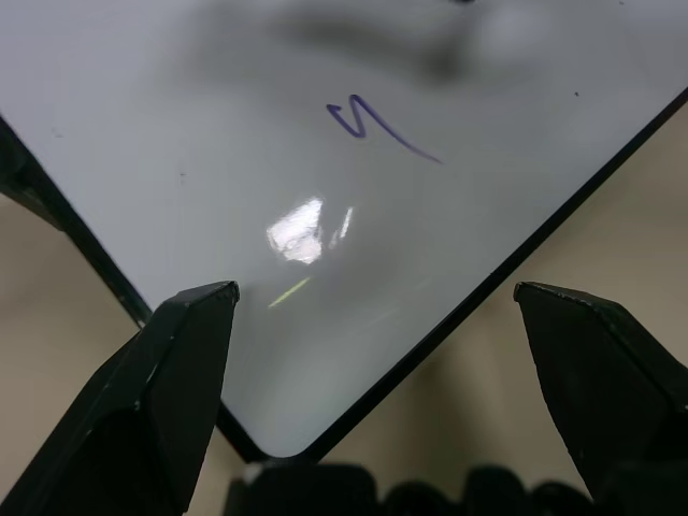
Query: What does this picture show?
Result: A robot's dark gripper is over a glossy white board with a black edge, which has a purple pen mark on it and lies above a beige surface.
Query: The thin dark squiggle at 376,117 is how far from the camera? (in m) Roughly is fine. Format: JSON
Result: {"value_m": 0.14}
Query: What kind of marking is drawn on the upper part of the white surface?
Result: a purple zigzag squiggle
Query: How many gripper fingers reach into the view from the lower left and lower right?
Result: two
